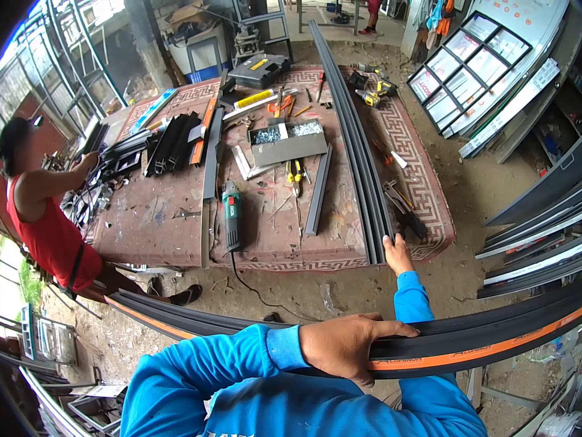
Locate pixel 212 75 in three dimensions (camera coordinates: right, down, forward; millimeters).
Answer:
(-1003, -1764, 2235)

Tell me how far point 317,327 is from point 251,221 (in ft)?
1.900

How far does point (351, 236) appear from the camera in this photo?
29.24 inches

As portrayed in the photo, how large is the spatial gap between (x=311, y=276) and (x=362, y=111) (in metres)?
1.040

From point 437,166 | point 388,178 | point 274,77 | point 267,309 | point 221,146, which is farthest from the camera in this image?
point 437,166

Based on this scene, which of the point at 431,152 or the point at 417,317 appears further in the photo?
the point at 431,152

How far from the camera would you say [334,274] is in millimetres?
1425

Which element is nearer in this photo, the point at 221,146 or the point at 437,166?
the point at 221,146

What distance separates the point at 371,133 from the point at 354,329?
0.906 metres

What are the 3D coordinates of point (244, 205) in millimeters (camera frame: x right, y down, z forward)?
(-174, -49, 820)

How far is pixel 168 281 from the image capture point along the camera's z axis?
1502mm

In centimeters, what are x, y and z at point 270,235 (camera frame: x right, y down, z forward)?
(-7.1, 5.8, 76.8)

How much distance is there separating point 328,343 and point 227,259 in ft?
1.962

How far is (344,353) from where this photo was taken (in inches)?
8.72

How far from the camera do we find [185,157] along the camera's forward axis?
0.926 meters

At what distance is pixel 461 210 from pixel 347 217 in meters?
1.394

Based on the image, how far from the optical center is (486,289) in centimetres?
118.9

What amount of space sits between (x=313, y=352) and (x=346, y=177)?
0.730 metres

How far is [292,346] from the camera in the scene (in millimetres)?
228

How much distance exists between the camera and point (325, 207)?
0.787 metres

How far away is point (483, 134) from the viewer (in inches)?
55.08

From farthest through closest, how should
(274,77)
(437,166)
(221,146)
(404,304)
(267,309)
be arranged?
1. (437,166)
2. (267,309)
3. (274,77)
4. (221,146)
5. (404,304)

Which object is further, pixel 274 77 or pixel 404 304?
pixel 274 77
